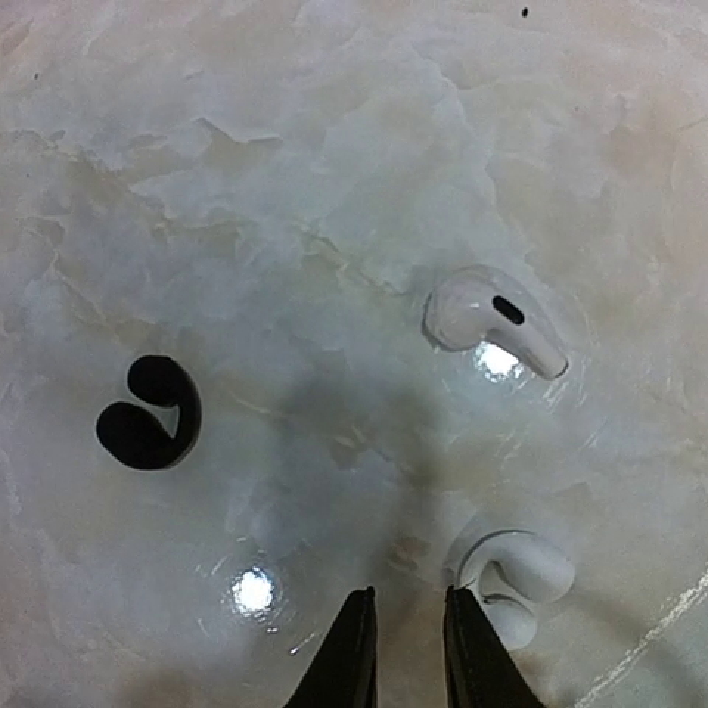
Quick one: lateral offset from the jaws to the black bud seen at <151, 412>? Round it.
To line the gripper up with the black bud seen at <151, 412>, it needs to move 6 cm to the left.

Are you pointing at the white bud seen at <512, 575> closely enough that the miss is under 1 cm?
no

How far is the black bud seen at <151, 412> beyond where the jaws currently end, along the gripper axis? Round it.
The approach depth from the fingertips to the black bud seen at <151, 412> is about 4 cm.

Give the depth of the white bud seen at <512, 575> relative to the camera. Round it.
The white bud seen at <512, 575> lies at roughly 11 cm from the camera.

